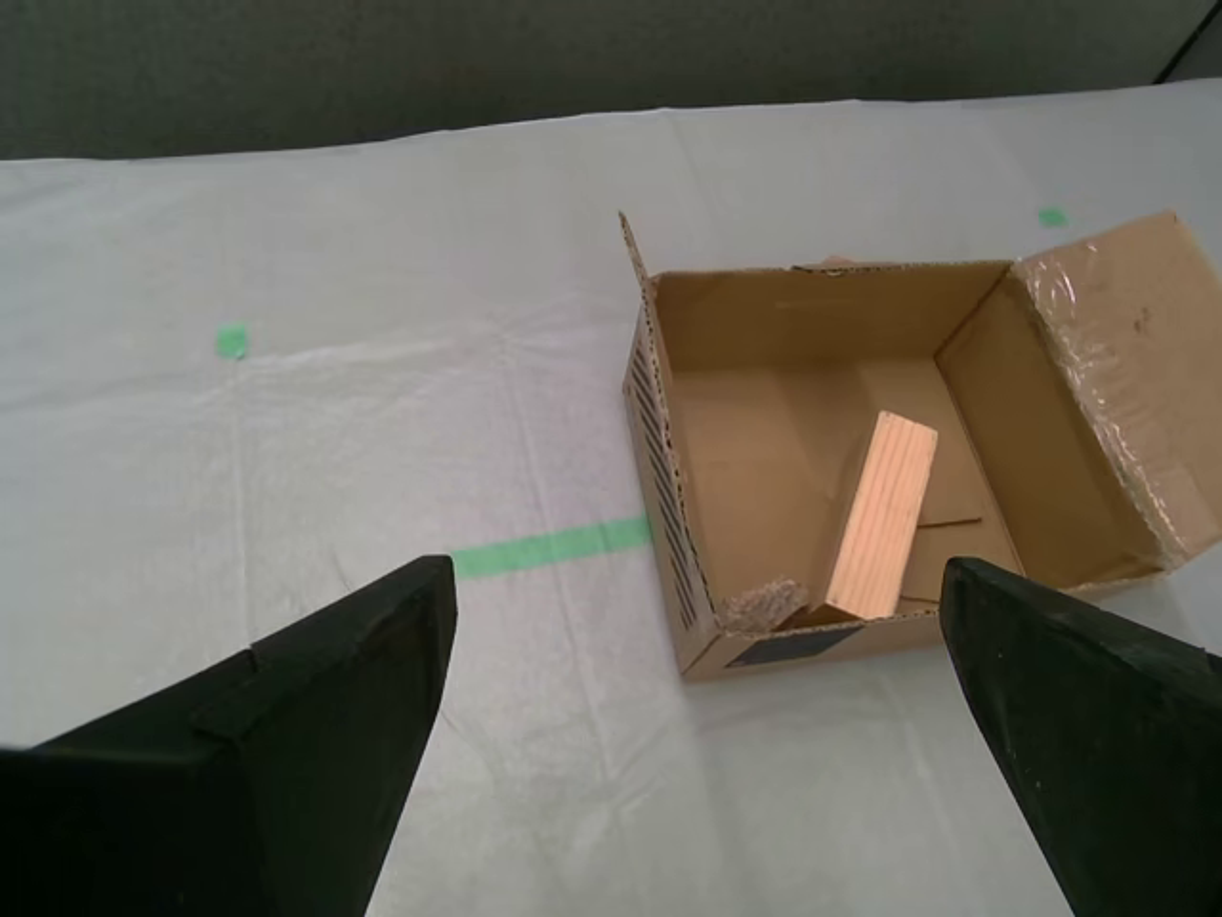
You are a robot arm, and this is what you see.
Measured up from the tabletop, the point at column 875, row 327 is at 5.1cm.
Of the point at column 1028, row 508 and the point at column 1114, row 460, the point at column 1114, row 460 is higher.
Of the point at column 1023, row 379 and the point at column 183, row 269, the point at column 183, row 269 is lower.
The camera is 42.0cm above the tabletop.
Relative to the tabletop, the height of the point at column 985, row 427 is 2.8cm.
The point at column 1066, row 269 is 12.9cm above the tabletop.
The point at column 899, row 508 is 6.9cm above the tabletop.
